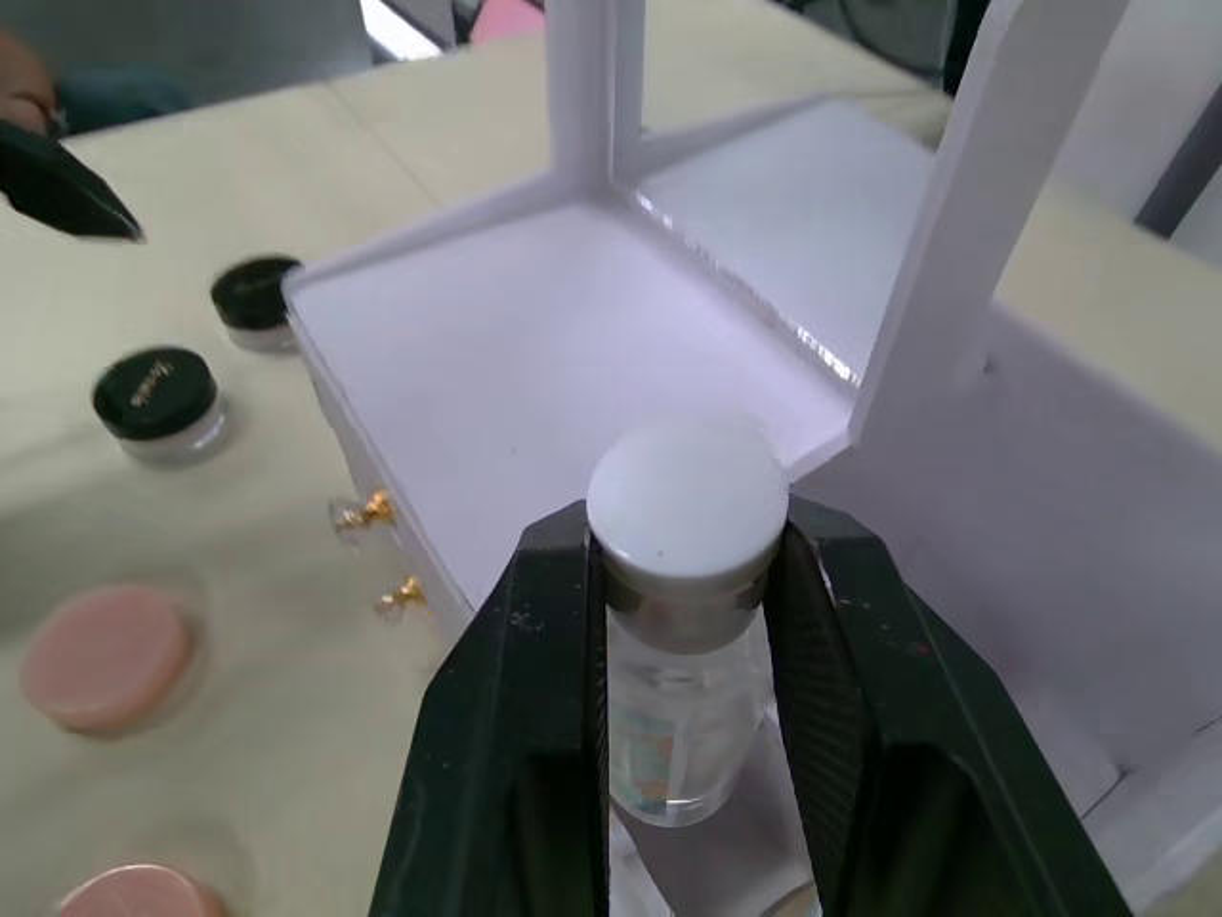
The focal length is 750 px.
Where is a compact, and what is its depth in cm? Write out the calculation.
Position in the image: (155, 400)
Opposite edges: (134, 354), (185, 457)
Size in the image = √((185 − 134)² + (457 − 354)²) = 115 px
True size ≈ 5.7 cm
Depth = focal length × true size / size in the image = 750 × 5.7 / 115 = 37.2 cm
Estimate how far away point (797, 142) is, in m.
0.30
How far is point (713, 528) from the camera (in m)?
0.08
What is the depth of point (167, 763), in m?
0.27
